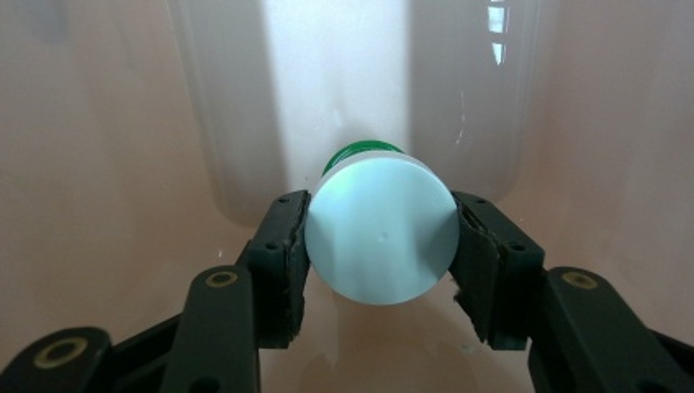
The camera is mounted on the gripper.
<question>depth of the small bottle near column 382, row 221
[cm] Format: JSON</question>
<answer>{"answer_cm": 8.9}</answer>
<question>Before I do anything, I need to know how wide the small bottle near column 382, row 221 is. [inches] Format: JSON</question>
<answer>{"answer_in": 1.5}</answer>
